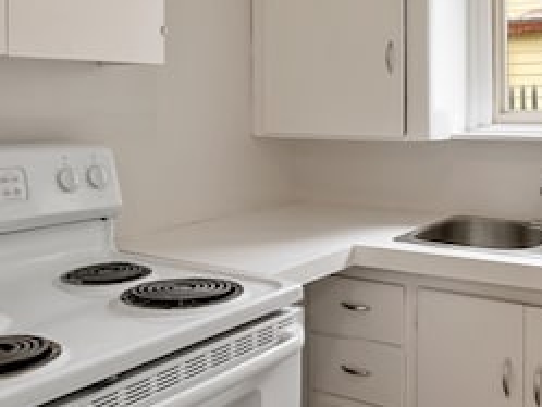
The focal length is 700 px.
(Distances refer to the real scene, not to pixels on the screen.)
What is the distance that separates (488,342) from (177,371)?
0.84 m

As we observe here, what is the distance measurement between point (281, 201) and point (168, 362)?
1.50 metres

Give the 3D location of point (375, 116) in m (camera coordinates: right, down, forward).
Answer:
(0.33, -0.28, 2.18)

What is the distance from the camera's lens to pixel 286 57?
238 cm

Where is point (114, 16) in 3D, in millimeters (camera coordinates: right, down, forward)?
(-371, -457, 1722)

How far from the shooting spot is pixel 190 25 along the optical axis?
226 cm

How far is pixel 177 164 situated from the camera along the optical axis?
7.53ft

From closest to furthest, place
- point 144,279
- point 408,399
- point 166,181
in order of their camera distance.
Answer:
point 144,279
point 408,399
point 166,181

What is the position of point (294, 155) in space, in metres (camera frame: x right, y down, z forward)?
(0.10, -0.19, 2.73)

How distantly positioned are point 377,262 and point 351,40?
0.75 metres

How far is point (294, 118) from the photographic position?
2384 mm

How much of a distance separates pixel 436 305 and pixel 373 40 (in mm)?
853

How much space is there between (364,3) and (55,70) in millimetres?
926

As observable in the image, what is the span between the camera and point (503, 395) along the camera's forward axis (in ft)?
5.67

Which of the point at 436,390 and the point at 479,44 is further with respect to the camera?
the point at 479,44

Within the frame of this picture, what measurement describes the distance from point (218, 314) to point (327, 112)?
111cm

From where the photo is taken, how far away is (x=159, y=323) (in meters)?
1.30

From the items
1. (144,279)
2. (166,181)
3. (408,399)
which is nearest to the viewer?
(144,279)

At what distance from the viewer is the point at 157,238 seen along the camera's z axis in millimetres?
2155

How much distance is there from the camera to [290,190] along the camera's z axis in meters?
2.74

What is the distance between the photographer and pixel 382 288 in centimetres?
191

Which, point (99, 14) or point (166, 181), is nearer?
point (99, 14)
